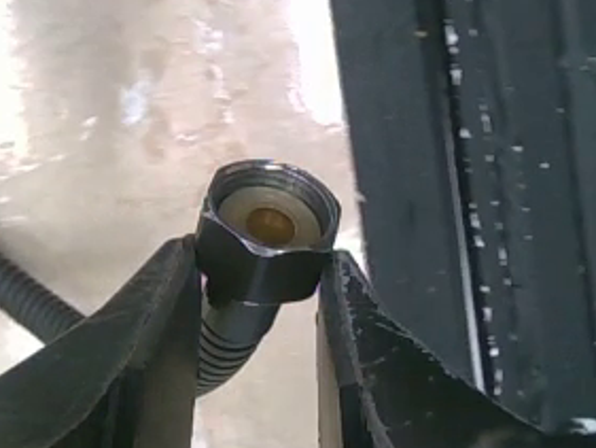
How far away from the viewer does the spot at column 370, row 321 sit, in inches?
4.3 inches.
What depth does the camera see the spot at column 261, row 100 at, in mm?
Around 287 millimetres.
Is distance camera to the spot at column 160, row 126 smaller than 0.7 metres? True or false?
True.
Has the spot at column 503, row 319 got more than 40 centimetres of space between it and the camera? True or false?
False.
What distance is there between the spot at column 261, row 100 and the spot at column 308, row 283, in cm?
Around 16.2 centimetres, point to point.
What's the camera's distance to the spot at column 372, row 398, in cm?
8.5 centimetres.
